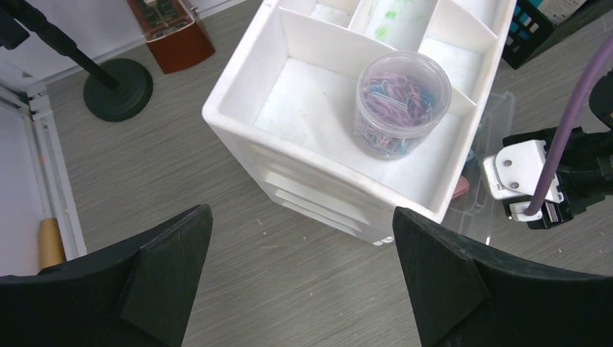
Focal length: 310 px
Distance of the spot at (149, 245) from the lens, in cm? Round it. 9 centimeters
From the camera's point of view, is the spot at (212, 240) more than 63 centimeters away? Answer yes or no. no
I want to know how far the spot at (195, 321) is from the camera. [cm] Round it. 41 centimeters
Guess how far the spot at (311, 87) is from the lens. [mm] 258 millimeters
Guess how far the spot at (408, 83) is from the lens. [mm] 205 millimeters
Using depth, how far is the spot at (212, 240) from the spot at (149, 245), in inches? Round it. 14 inches
